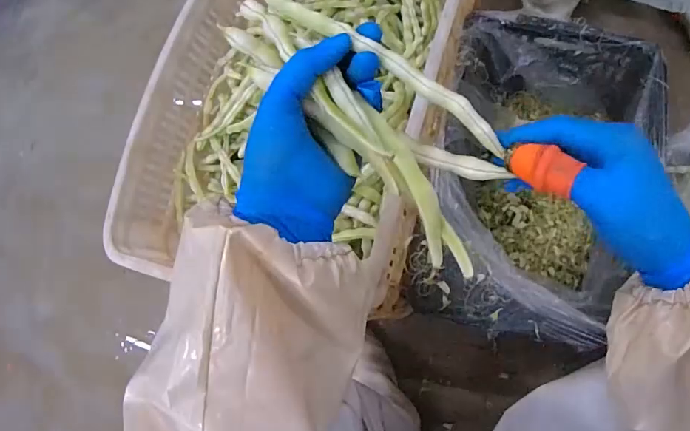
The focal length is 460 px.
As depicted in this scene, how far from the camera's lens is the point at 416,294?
1.667 feet

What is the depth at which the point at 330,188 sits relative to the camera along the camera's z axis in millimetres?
265

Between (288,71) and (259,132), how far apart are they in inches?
1.53

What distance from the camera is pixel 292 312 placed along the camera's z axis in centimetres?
26.1

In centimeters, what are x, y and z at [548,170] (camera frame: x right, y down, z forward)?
(11.4, -2.8, 23.9)

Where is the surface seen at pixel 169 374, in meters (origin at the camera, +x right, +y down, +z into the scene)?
(-0.108, 0.088, 0.245)

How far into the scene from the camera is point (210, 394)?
0.234 meters

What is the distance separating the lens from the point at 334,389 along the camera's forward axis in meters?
0.303

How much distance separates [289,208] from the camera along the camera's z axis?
25.6cm

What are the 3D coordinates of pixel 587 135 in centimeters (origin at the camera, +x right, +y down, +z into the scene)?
(14.0, -5.1, 23.8)

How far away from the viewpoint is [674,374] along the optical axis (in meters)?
0.218

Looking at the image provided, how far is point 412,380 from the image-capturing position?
700 mm

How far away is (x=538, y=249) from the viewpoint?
595mm

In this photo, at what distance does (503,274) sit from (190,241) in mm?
367
